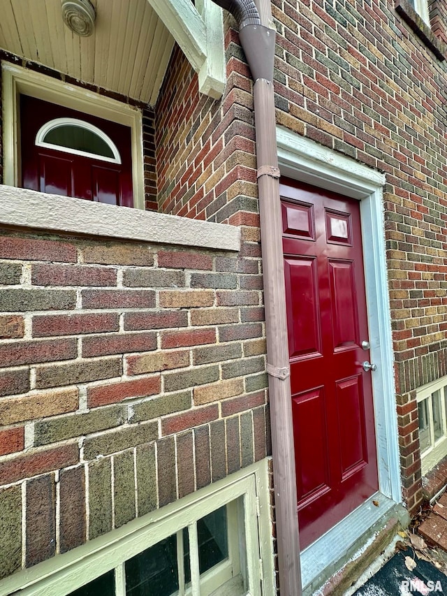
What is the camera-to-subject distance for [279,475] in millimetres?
1211

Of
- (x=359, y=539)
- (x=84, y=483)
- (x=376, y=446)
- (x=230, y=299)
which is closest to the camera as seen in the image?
(x=84, y=483)

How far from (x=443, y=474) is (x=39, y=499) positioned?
285cm

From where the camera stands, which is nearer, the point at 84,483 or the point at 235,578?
the point at 84,483

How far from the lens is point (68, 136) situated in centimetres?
214

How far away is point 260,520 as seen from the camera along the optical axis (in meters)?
1.24

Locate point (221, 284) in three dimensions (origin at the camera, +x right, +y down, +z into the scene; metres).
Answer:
(-0.01, -0.06, 1.19)

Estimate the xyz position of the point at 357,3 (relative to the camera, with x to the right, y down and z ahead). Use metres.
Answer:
(0.96, -2.11, 1.95)

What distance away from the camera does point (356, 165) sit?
179 centimetres

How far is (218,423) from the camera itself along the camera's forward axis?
44.3 inches

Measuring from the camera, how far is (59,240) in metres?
0.87

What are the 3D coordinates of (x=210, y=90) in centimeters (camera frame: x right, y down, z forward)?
(-6, -101, 132)

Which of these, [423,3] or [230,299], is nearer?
[230,299]

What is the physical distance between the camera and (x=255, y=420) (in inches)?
48.4

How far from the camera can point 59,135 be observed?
211 centimetres

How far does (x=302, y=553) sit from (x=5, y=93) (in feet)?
11.3

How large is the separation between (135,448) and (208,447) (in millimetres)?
297

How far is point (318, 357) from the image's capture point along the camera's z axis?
5.72 ft

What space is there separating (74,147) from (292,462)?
2.60 m

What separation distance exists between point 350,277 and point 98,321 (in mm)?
1723

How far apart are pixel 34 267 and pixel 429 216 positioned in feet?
9.37

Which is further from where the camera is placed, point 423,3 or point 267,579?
point 423,3

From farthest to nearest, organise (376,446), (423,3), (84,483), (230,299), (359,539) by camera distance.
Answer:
(423,3) → (376,446) → (359,539) → (230,299) → (84,483)
